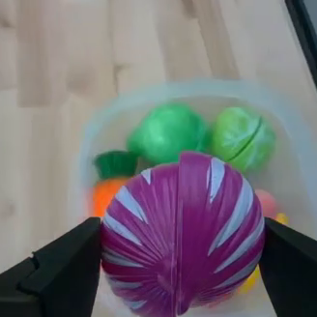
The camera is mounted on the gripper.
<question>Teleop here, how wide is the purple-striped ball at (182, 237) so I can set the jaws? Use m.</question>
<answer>0.05</answer>
